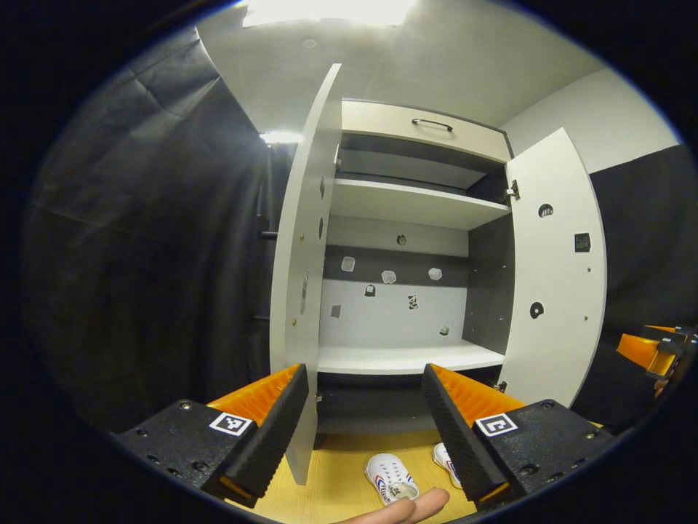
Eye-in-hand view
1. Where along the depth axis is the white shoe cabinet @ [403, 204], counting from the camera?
around 55.7 cm
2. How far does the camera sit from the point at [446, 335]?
around 68.4 cm
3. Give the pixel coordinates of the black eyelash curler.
not found
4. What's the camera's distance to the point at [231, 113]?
around 61.6 cm
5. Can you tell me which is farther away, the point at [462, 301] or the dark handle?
the point at [462, 301]
